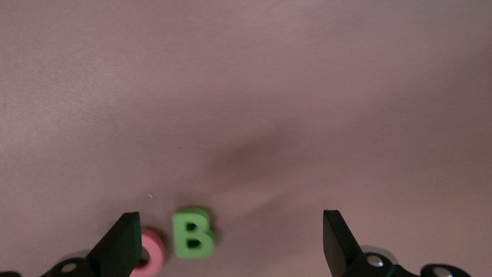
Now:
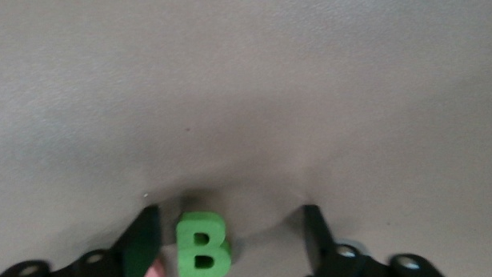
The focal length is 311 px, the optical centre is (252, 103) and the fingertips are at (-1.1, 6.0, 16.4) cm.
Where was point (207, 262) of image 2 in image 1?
[196, 244]
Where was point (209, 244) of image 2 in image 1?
[197, 231]
